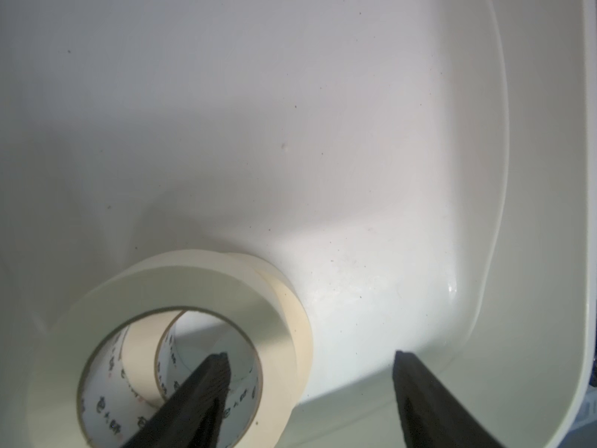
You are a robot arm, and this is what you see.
the spot at pixel (194, 126) range from camera:
17.7 cm
the shallow cream-white plastic storage tub at (299, 135) distance to camera:
19.0 cm
extra depth of the spot at pixel (409, 146) over the spot at pixel (138, 64):
4.0 cm
the spot at pixel (408, 51) z-depth:
19.9 cm
distance camera to the spot at pixel (181, 119):
17.5 cm
